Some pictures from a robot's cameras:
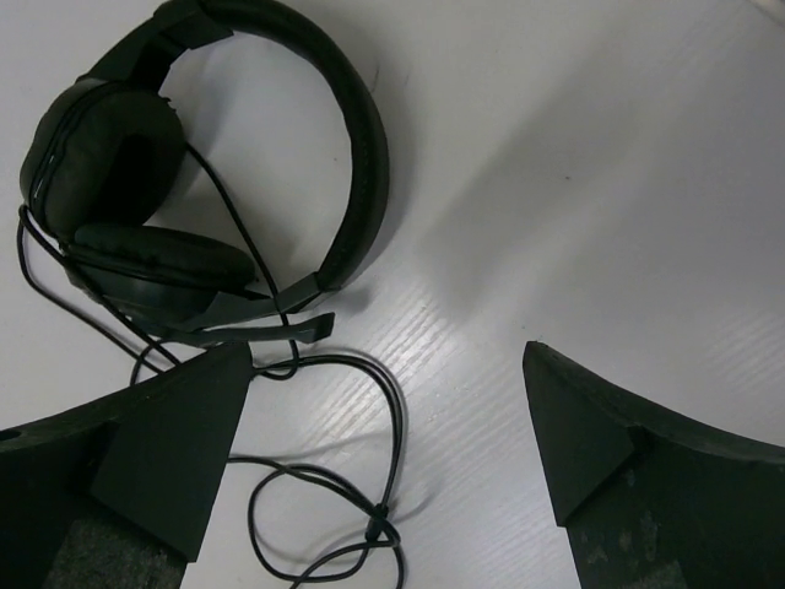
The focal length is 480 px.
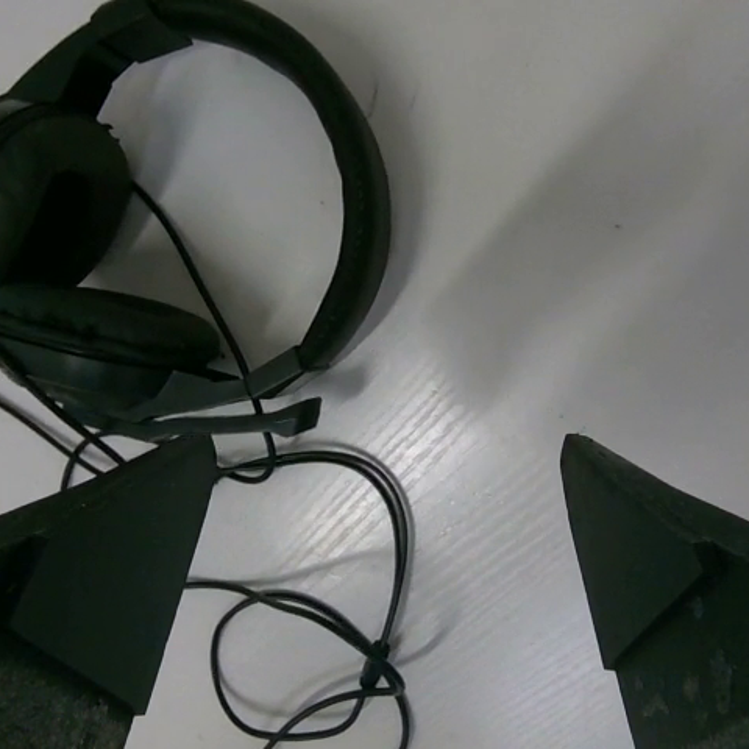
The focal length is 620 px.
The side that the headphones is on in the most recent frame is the left.
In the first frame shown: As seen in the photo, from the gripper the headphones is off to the left.
